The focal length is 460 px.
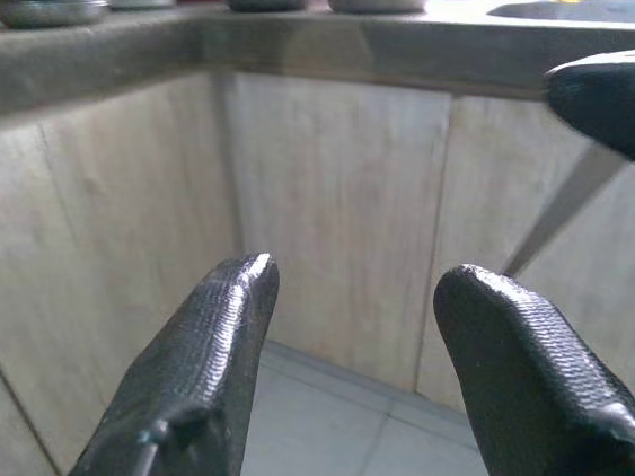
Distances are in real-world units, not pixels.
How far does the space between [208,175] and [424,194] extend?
0.393m

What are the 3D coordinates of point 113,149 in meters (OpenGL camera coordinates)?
(-0.290, 0.126, -0.656)

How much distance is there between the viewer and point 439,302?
4.12 inches

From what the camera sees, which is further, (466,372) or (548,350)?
(466,372)

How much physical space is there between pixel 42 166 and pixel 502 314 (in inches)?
24.77

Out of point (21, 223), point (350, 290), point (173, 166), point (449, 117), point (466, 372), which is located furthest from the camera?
point (350, 290)

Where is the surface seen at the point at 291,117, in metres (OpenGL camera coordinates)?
(-0.044, 0.206, -0.785)

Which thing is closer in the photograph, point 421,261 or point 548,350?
point 548,350

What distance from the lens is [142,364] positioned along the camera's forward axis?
6.5 cm

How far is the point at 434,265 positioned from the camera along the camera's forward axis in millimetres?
794

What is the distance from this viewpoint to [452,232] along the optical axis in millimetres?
745

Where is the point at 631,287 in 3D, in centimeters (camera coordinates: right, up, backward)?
(44.8, -7.0, -64.7)

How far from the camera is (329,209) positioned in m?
0.844

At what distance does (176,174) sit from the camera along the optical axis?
0.780 m

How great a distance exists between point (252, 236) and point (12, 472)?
1.776ft

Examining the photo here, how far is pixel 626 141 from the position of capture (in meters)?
0.121

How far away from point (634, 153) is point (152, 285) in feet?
2.513

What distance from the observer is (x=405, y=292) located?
85.6 cm

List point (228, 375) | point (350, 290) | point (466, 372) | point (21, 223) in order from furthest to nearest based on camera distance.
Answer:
point (350, 290) → point (21, 223) → point (466, 372) → point (228, 375)

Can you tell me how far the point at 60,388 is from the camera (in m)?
0.674

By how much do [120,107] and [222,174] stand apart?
0.261m

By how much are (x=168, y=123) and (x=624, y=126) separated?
0.712 m

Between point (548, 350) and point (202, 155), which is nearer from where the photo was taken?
point (548, 350)
